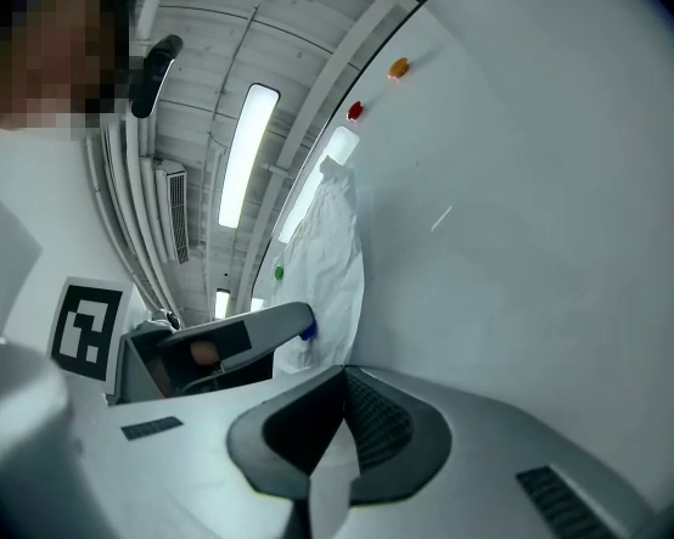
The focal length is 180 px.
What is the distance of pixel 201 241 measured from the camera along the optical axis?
1.993 m

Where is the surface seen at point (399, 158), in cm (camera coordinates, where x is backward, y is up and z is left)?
(-11.7, 8.1, -4.5)

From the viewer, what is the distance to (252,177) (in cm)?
150.8

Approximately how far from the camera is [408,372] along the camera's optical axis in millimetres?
78

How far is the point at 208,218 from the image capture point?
1538 mm

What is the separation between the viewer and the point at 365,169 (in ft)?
0.509

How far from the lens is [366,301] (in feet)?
0.418

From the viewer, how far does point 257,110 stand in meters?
0.884

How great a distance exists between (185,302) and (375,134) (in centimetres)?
419.6

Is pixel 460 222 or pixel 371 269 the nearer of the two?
pixel 460 222

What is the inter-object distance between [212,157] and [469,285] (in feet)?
6.334

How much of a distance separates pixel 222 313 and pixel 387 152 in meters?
3.372

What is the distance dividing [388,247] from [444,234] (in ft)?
0.124

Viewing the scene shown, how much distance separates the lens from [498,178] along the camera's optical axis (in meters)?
0.057

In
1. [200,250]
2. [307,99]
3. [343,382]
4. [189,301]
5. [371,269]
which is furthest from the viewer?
[189,301]

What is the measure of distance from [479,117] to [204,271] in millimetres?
3110

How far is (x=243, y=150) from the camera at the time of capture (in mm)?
1072

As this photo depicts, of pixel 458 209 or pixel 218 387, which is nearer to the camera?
pixel 458 209

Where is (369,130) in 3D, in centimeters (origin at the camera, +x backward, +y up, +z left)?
(-16.9, 15.0, -3.3)

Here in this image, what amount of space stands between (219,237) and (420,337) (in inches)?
94.94

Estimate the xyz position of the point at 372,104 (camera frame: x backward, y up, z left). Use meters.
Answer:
(-0.179, 0.205, -0.041)

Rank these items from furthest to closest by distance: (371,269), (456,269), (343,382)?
(371,269), (343,382), (456,269)

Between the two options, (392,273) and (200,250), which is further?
(200,250)
